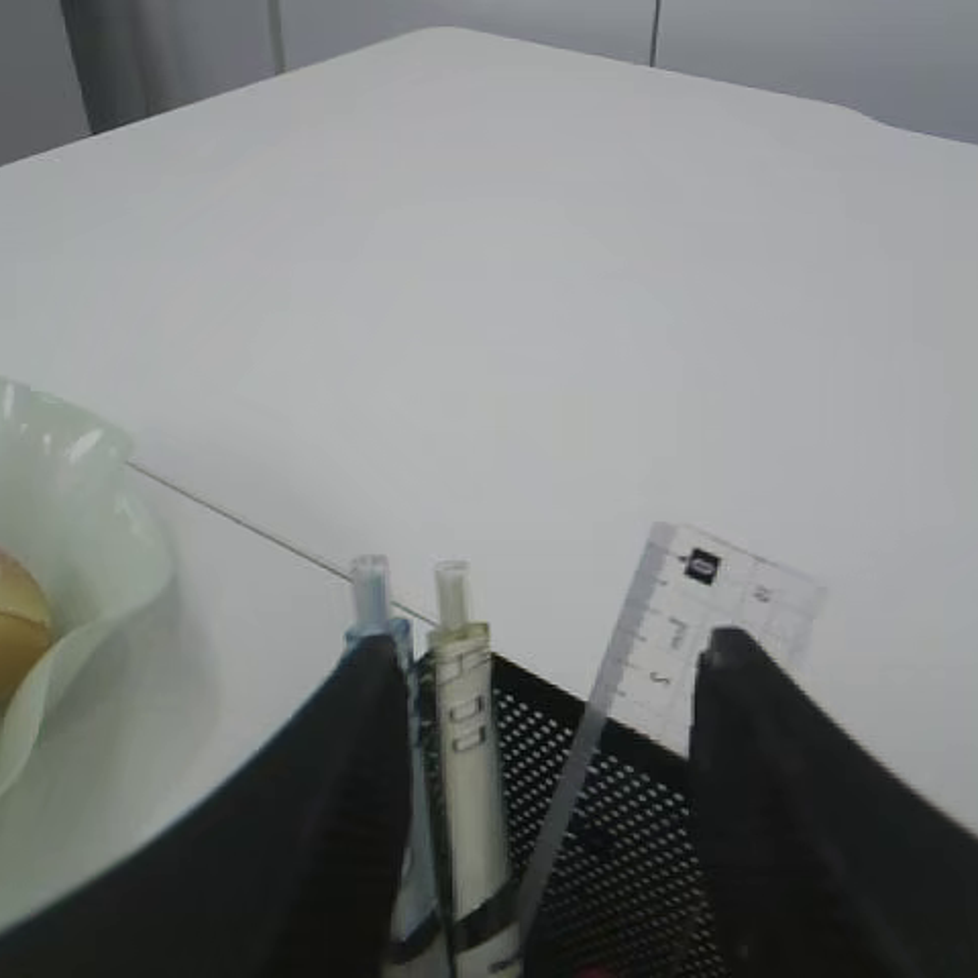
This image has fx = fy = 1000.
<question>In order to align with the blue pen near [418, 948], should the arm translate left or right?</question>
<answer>left</answer>
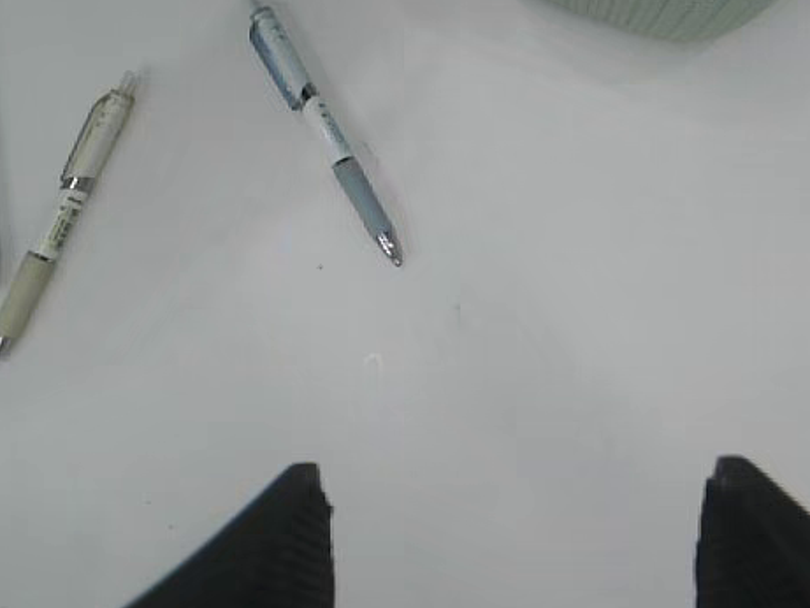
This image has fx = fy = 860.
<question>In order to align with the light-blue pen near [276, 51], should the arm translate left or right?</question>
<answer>left</answer>
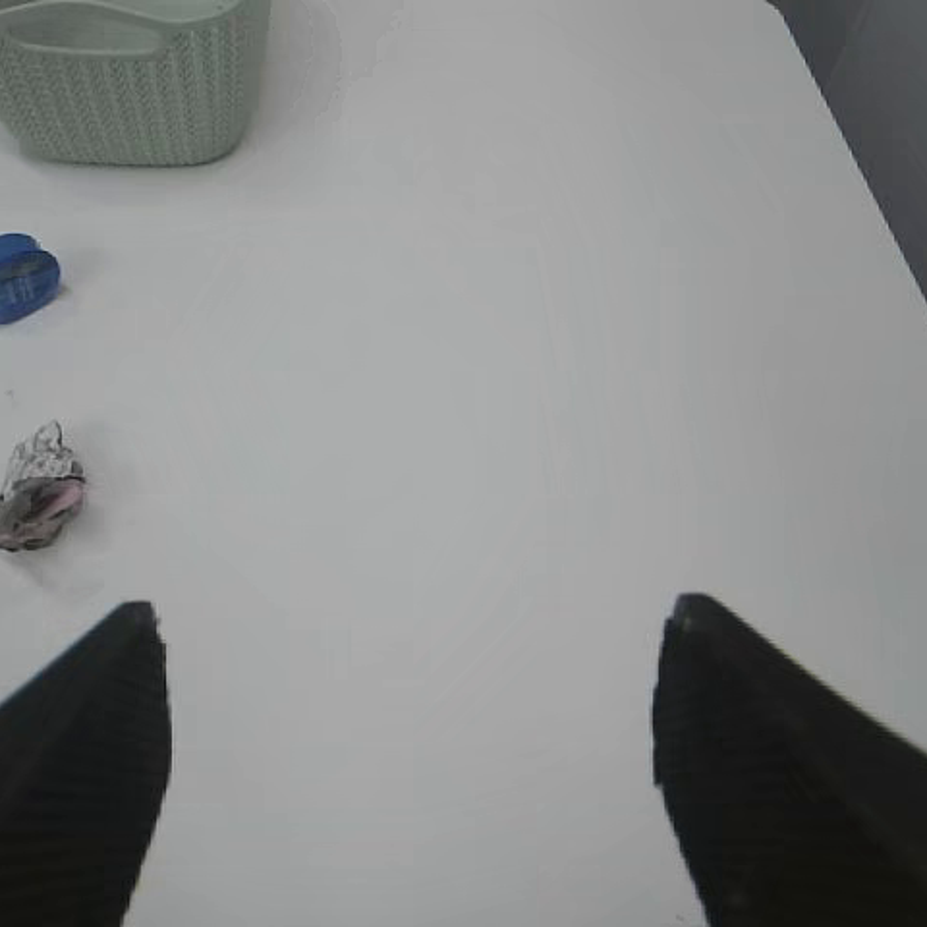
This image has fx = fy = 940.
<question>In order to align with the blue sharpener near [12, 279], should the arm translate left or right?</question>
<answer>left</answer>
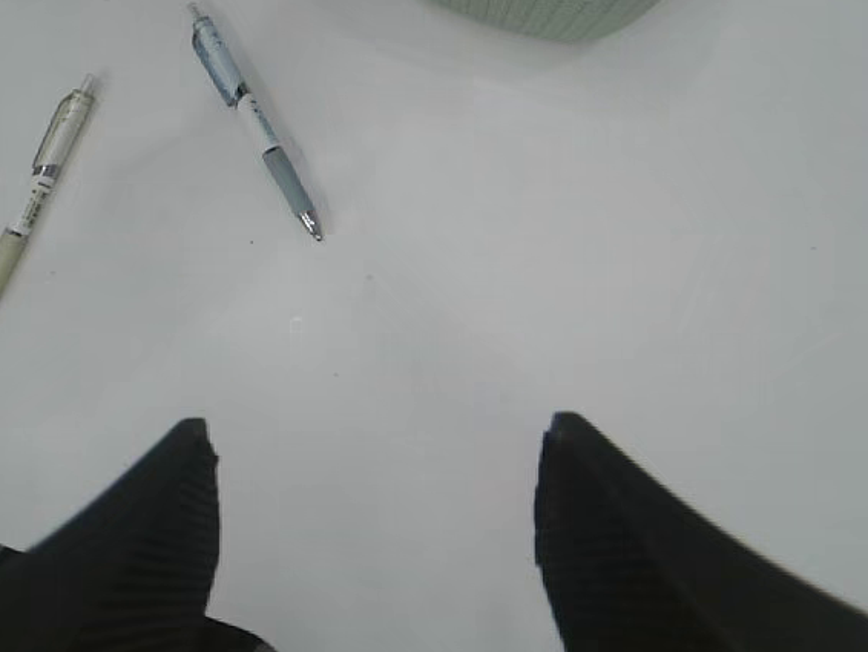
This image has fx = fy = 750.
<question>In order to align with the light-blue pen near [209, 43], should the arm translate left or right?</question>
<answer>left</answer>
